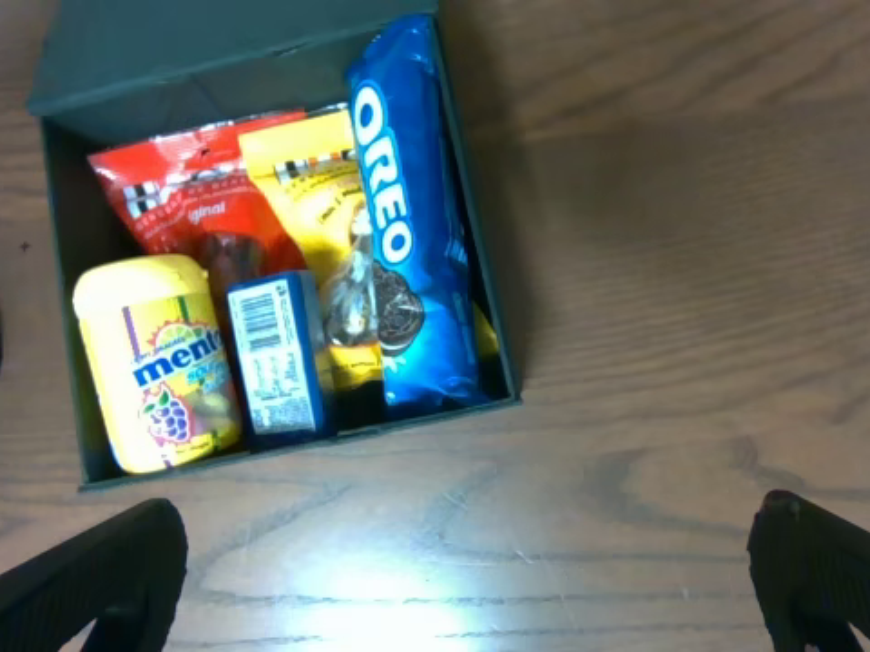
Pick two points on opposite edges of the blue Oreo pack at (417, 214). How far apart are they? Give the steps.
Physical size ~ 3.6 cm
Opposite edges: (373, 220), (457, 210)
Size in pixels = sqrt((457 - 373)**2 + (220 - 210)**2) = 85 px
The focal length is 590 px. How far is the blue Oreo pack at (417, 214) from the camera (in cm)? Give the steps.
Distance = focal length * physical size / size in pixels = 590 * 3.6 / 85 = 25.0 cm
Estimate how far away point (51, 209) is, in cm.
27.0
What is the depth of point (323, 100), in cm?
29.8
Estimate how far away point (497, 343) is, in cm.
26.4
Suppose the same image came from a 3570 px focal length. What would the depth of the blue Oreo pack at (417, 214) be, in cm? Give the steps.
Distance = focal length * physical size / size in pixels = 3570 * 3.6 / 85 = 151.2 cm
